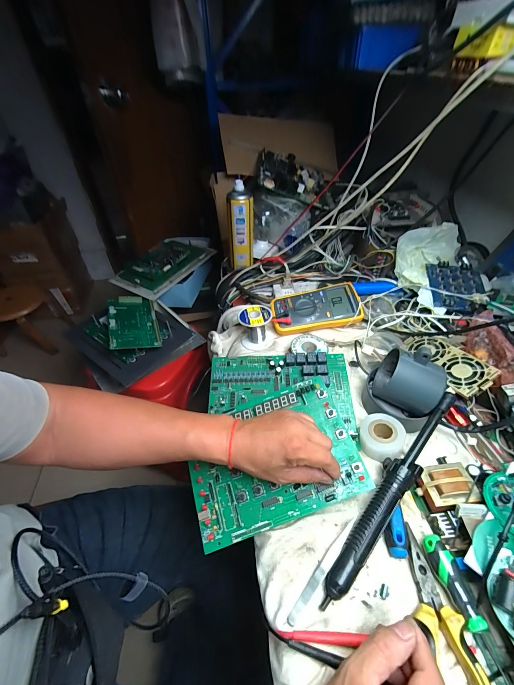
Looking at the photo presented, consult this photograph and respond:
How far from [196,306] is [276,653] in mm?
894

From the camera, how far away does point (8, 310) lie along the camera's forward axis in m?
1.244

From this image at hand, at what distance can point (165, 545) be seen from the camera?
47.4 centimetres

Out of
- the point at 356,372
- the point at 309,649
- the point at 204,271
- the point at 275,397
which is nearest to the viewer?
the point at 309,649

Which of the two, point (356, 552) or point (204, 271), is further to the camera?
point (204, 271)

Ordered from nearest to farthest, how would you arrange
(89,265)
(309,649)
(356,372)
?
1. (309,649)
2. (356,372)
3. (89,265)

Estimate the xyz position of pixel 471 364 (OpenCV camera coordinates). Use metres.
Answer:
(0.337, 0.034, 0.455)

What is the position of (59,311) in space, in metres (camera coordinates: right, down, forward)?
(-1.042, -0.164, 1.520)

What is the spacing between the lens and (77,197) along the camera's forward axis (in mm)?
1436

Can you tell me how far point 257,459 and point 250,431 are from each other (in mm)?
33

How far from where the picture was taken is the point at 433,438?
17.00 inches

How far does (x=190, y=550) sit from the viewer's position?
0.496m

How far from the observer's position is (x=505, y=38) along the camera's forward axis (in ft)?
1.236

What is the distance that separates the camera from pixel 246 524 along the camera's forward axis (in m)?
0.349

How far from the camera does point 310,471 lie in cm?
33.9

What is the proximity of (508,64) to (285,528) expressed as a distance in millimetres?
635

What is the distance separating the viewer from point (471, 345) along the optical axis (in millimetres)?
482

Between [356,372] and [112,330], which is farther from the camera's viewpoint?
[112,330]

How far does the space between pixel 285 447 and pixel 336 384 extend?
19.0cm

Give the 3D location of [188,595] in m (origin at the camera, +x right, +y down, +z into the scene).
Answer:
(-0.178, 0.662, 0.755)

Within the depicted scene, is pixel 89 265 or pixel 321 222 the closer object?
pixel 321 222

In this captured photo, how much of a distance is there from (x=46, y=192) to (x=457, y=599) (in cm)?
187.7

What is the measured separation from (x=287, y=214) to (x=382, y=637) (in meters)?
0.826
